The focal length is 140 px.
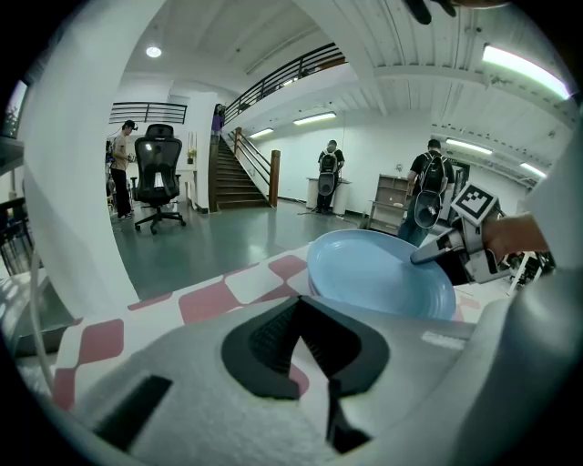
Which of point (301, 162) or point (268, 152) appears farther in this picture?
point (268, 152)

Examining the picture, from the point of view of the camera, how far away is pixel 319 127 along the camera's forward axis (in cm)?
324.8

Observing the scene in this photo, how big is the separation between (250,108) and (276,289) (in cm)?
473.7

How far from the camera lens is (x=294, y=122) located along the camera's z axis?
119.29 inches

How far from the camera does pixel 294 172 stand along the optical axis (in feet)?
13.416

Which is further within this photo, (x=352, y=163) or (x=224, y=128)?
(x=224, y=128)

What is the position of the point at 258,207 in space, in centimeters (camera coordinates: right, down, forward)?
(-78.4, -44.5, 275.6)

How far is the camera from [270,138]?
4.456m

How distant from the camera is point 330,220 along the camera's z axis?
242.9 cm

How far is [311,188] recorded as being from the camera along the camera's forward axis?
3254 millimetres

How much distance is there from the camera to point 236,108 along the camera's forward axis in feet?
12.296

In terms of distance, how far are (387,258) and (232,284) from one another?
313 mm

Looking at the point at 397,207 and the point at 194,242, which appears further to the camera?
the point at 397,207

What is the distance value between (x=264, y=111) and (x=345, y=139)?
2.162 metres

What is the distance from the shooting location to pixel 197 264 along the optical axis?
84.4cm

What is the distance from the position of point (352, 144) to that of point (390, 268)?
3507 millimetres

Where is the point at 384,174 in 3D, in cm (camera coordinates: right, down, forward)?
(189.3, -118.2, 252.3)

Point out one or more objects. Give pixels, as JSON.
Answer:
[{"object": "plate", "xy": [378, 274]}, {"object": "office chair", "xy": [157, 177]}]
